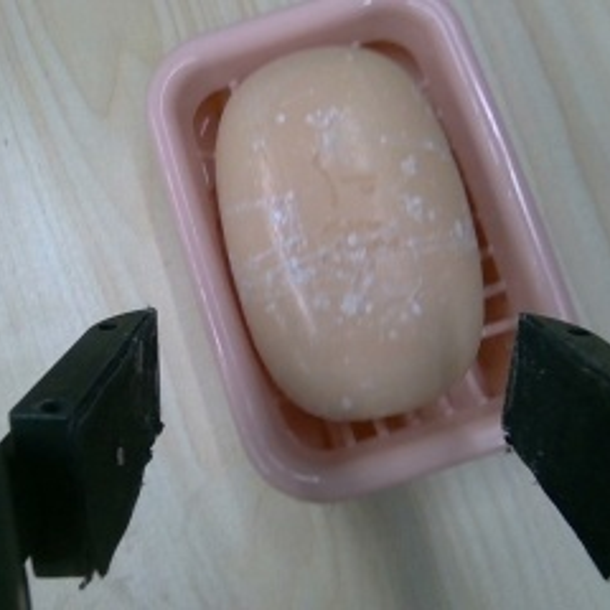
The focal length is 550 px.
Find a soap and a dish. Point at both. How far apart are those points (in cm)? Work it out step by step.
Soap: pixel (349, 230), depth ≈ 12.3 cm
Dish: pixel (186, 115), depth ≈ 14.2 cm
Offset across the image ≈ 5.1 cm
Depth offset = 14.2 - 12.3 = 1.9 cm
Total distance = sqrt(offset across the image^2 + depth offset^2) = sqrt(5.1^2 + 1.9^2) = 5.4 cm
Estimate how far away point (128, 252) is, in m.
0.17
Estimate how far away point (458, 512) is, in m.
0.16
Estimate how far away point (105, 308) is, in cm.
16.9
